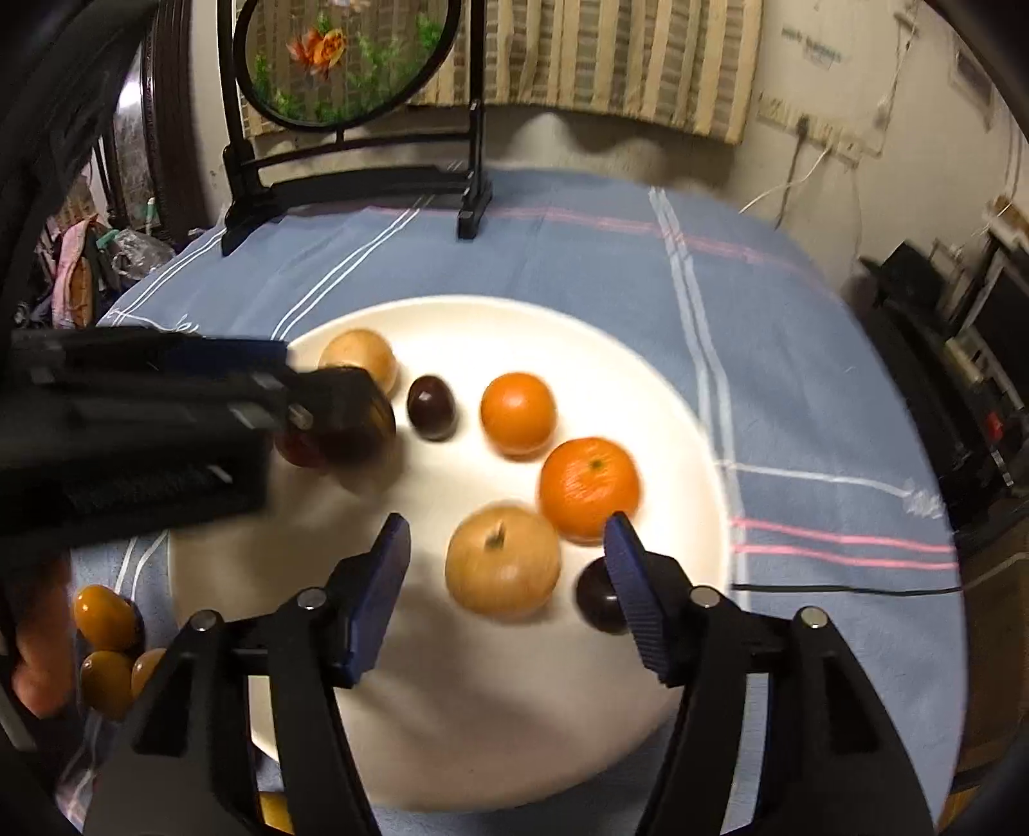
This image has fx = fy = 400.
The round white ceramic plate at (473,712) is where the dark purple fruit at (430,399) needs to go. Does it have to move closer to the camera or farther from the camera?
a. farther
b. closer
=> b.
The round white ceramic plate at (473,712) is the goal: which vertical direction on screen gets the dark purple fruit at (430,399) there?
a. up
b. down
=> b.
Considering the gripper fingers open to 11mm, is the dark purple fruit at (430,399) too wide to fit between them?
a. Yes
b. No
=> a.
